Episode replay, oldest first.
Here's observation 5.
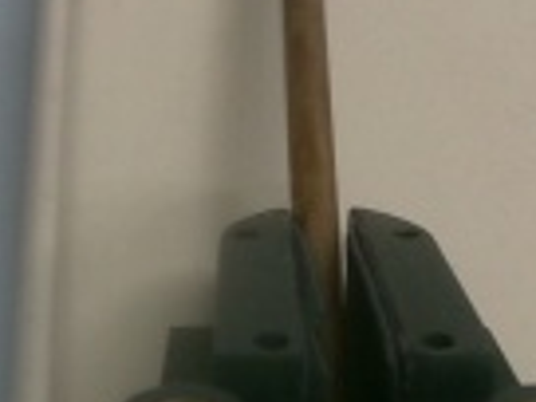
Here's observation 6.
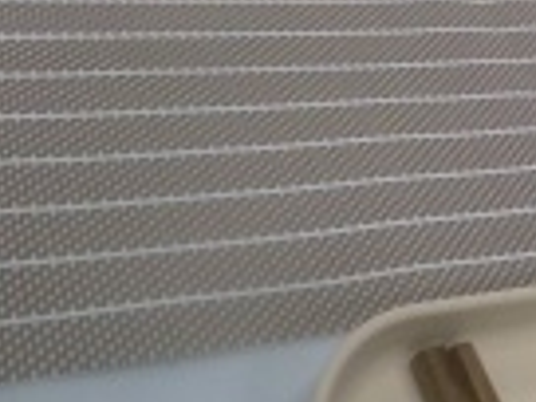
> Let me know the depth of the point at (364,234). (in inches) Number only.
7.9
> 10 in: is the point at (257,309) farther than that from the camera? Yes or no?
No
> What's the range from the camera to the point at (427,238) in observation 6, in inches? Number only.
8.1
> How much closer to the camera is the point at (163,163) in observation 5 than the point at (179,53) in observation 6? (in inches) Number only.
4.0
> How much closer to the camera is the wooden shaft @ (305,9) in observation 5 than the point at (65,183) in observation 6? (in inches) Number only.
2.2
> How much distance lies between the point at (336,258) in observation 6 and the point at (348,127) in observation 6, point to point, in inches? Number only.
1.6
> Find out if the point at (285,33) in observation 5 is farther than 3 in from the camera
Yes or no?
Yes
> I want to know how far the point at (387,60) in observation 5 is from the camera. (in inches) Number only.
6.1
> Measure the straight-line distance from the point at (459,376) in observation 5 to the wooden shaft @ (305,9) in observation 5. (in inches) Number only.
2.9
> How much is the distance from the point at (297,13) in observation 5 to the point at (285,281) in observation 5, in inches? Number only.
2.4
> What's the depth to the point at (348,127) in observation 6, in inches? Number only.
8.7
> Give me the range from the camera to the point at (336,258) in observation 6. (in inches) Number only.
7.7
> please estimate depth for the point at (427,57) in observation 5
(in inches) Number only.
6.4
